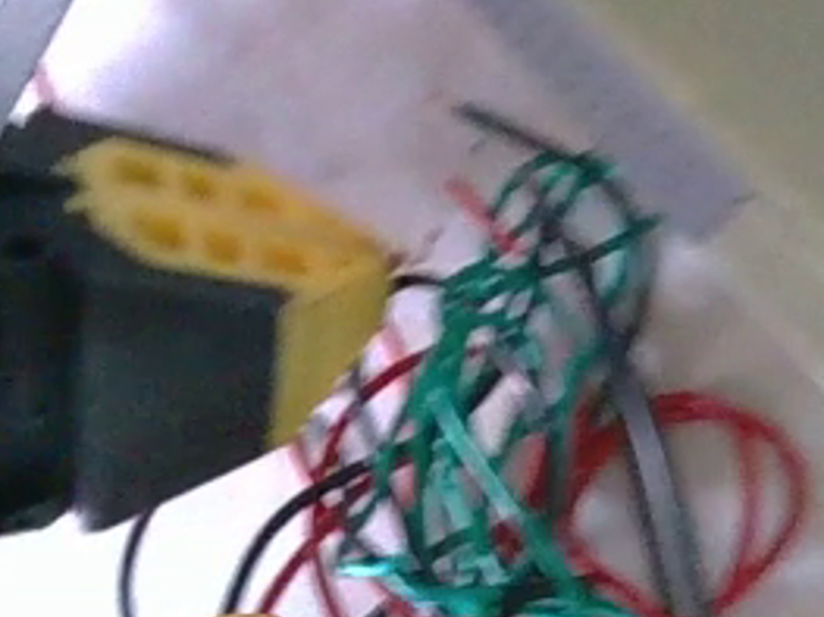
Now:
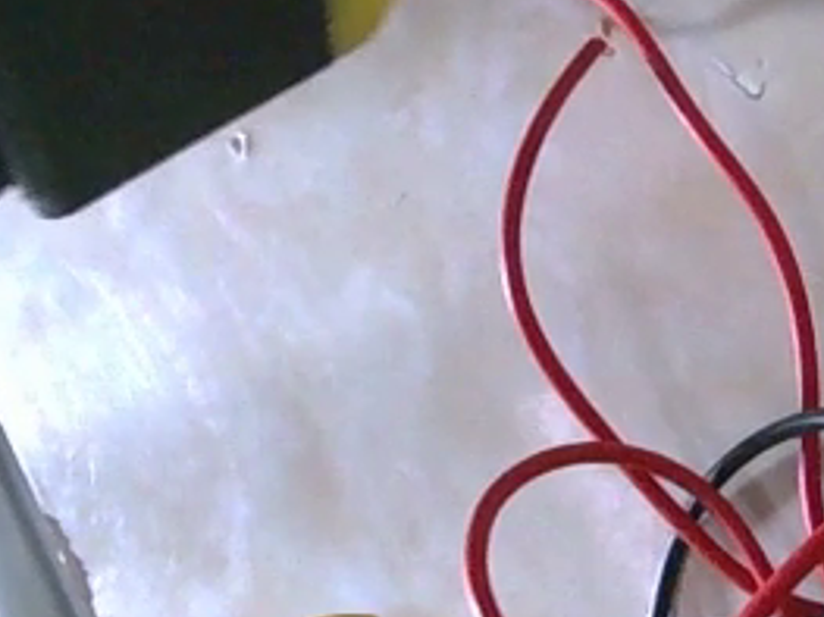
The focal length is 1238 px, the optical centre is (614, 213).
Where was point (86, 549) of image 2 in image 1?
out of view
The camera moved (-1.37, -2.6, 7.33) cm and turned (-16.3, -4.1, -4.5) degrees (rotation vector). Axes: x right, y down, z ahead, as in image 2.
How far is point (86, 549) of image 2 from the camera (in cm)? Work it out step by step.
In image 1: out of view, so can't triangulate
Estimated depth ≈ 25.4 cm
